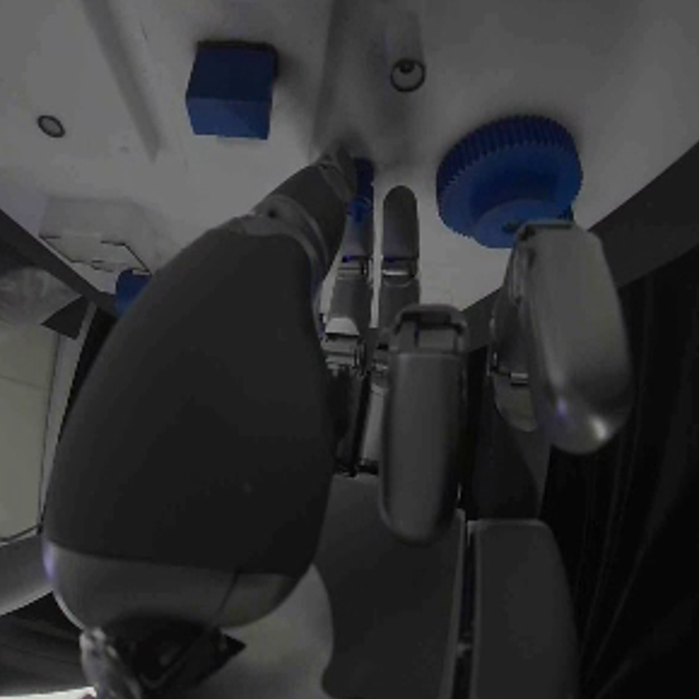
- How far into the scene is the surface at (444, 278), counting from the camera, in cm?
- 24.0 cm
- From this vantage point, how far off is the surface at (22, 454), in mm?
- 939 mm
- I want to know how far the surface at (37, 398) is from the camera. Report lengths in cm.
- 99.9 cm
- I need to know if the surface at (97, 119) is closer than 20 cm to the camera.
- Yes
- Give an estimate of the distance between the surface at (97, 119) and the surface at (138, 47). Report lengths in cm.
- 3.1 cm
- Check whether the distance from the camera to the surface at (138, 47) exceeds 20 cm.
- No
